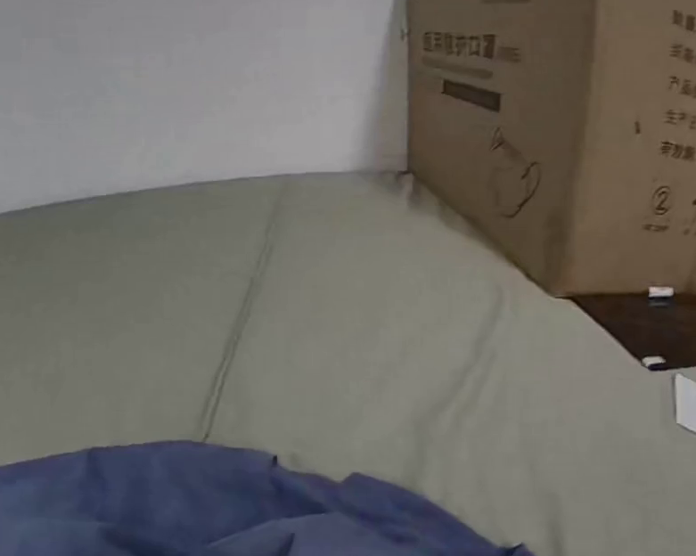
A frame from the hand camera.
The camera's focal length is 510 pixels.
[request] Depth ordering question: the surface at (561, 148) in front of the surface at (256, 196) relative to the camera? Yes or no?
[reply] yes
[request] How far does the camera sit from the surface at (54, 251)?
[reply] 714 millimetres
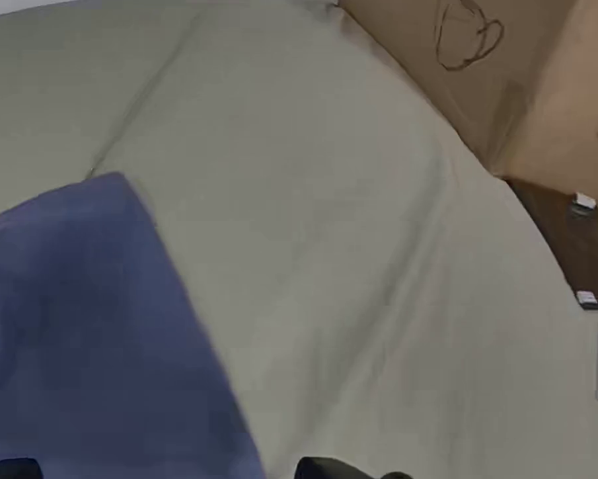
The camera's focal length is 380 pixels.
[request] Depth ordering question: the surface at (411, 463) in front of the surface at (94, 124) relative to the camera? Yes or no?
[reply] yes
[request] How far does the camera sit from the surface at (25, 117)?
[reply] 286 millimetres
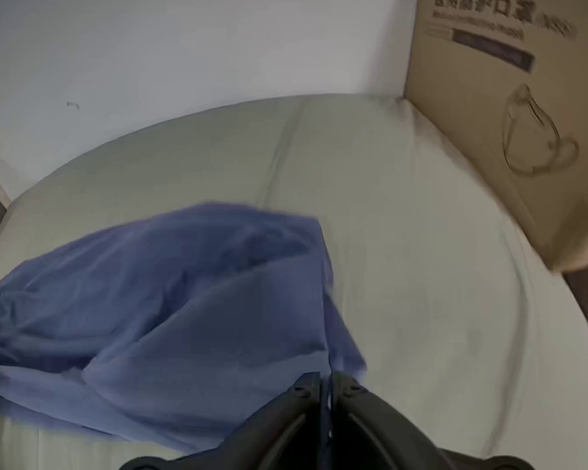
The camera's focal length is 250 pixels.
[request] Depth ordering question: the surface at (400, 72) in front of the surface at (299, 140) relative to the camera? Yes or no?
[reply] no
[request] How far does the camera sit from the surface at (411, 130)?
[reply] 425 millimetres
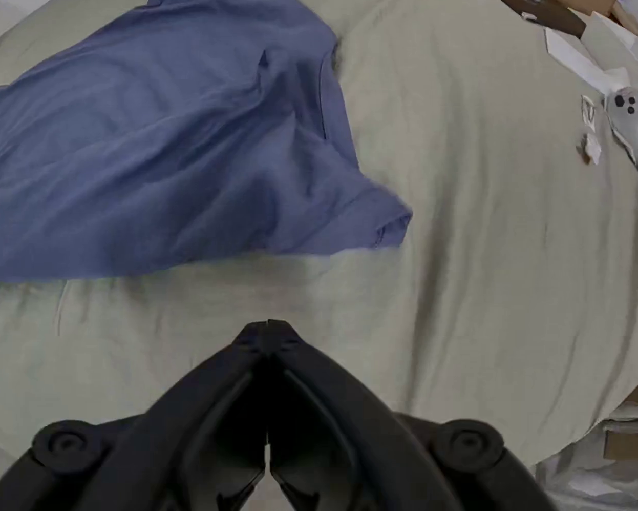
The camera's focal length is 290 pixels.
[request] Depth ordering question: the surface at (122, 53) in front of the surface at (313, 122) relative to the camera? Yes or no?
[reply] no
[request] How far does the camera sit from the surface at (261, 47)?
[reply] 213 millimetres
